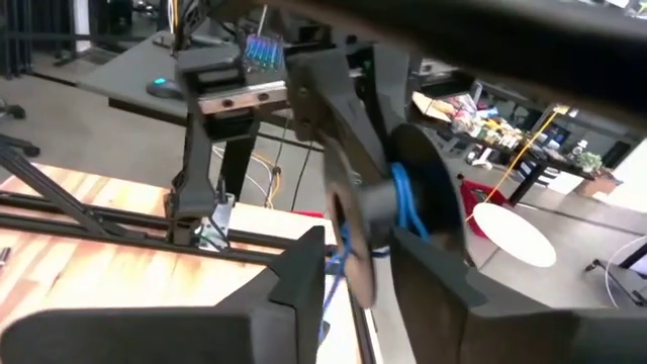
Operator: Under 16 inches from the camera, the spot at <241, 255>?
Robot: No.
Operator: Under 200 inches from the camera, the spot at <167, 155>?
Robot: Yes.
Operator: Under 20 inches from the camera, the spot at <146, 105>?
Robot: No.
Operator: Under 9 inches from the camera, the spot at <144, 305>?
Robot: No.
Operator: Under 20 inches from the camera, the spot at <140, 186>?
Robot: No.
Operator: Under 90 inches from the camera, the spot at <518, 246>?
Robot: Yes.
